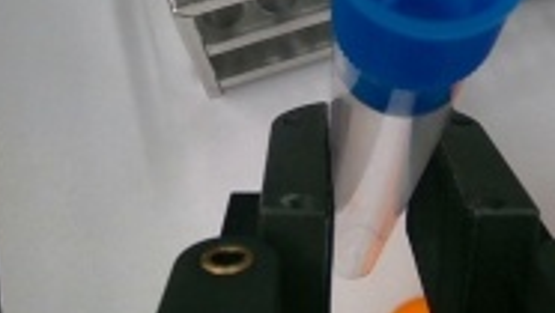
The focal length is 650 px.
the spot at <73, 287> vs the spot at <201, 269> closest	The spot at <201, 269>.
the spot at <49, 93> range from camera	31cm.
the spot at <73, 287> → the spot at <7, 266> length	3cm.
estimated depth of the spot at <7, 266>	28cm.
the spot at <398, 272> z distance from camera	26cm.
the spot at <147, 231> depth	28cm.
